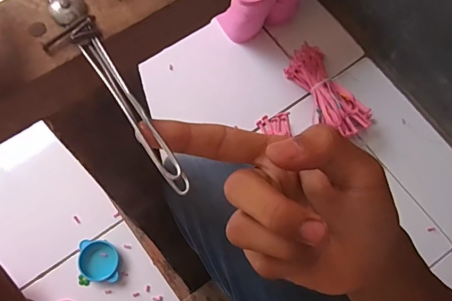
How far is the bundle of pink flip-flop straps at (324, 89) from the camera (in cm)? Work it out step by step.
Endpoints: (292, 54), (358, 133)
Real span ≈ 20.2 cm
Span in the image = √((358 − 292)² + (133 − 54)²) = 103 px
Focal length ≈ 410 px
Depth = focal length × real span ÷ span in the image = 410 × 20.2 ÷ 103 = 80.4 cm
